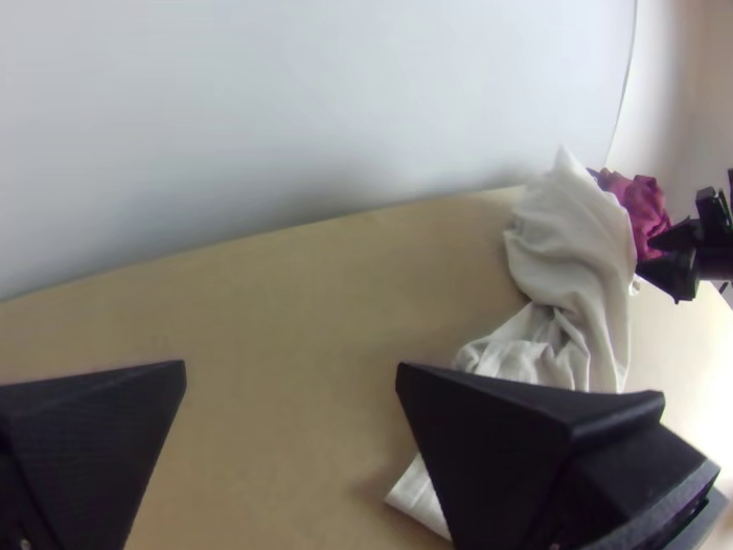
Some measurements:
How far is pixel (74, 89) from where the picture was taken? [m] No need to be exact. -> 0.27
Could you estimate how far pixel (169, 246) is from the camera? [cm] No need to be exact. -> 48
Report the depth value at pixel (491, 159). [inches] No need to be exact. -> 27
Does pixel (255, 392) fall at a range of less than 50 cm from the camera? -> Yes
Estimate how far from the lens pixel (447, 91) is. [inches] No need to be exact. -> 21
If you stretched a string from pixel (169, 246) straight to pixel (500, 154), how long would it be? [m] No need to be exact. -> 0.63
